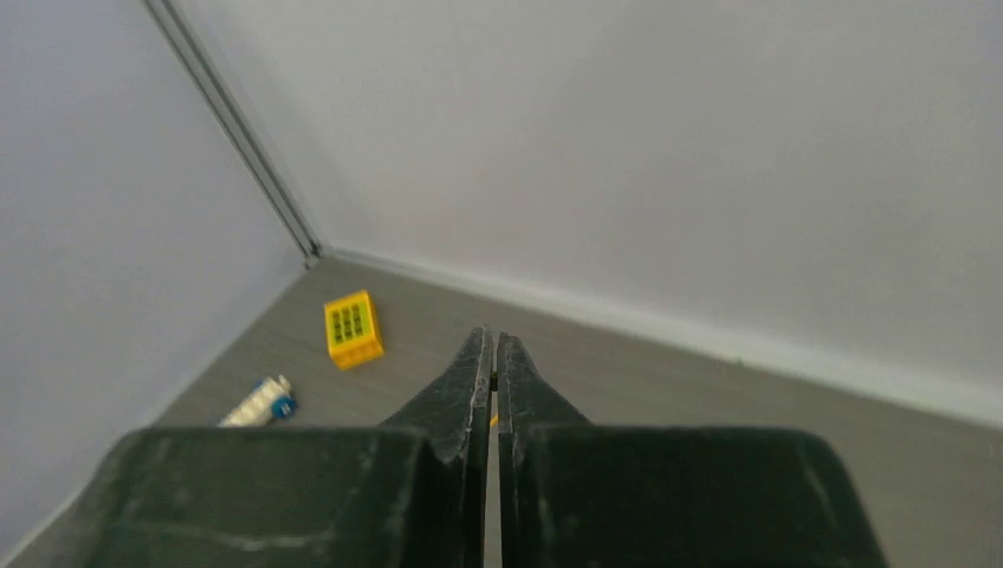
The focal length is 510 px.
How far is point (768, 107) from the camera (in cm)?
40.2
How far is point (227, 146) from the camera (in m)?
0.774
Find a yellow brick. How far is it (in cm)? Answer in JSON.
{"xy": [353, 337], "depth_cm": 67.9}
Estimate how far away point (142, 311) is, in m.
0.722
